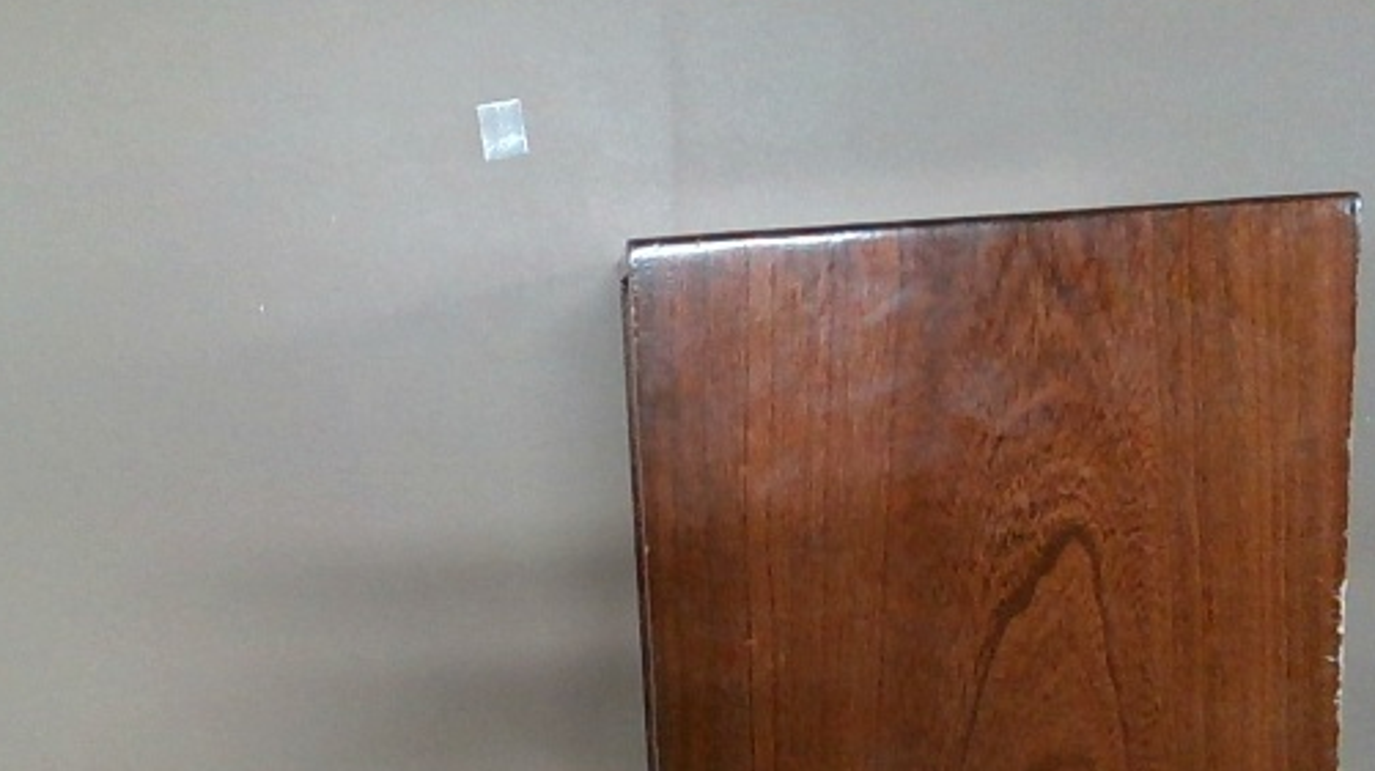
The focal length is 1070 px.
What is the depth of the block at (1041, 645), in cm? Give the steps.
Actual span ≈ 25.6 cm
Edge pixels: (646, 661), (1337, 634)
Span in the image = √((1337 - 646)² + (661 - 634)²) = 692 px
Distance from the camera = focal length · actual span / span in the image = 1070 · 25.6 / 692 = 39.6 cm
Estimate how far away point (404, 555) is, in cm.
61.5
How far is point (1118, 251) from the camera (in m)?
0.374
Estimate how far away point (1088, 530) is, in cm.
38.8
